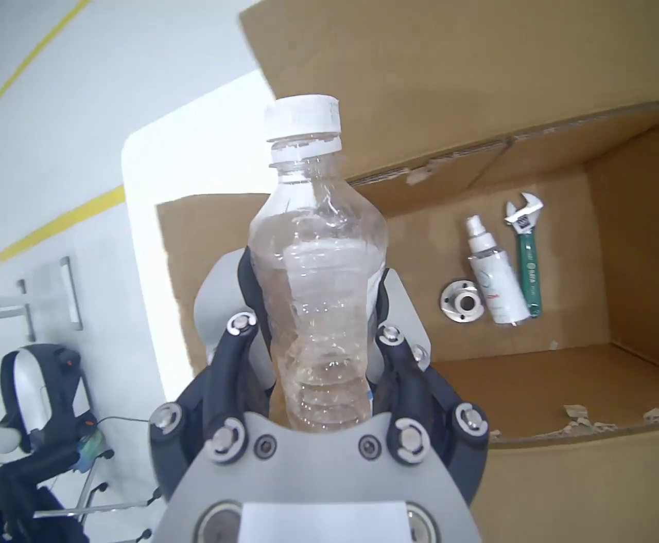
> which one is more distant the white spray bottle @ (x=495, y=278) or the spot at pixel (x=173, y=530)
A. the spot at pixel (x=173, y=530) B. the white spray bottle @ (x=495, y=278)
B
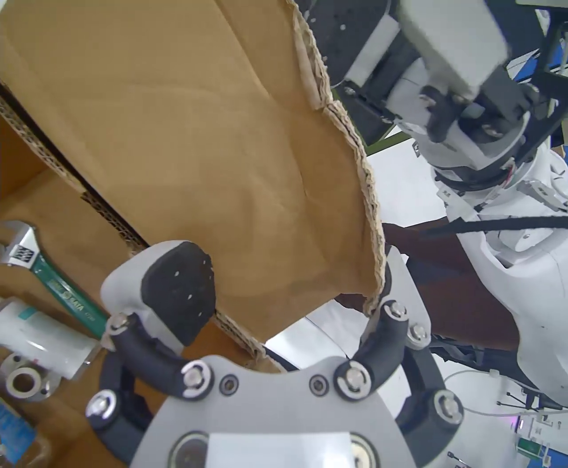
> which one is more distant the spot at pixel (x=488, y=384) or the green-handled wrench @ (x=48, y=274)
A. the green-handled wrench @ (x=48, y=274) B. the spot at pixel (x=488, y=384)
B
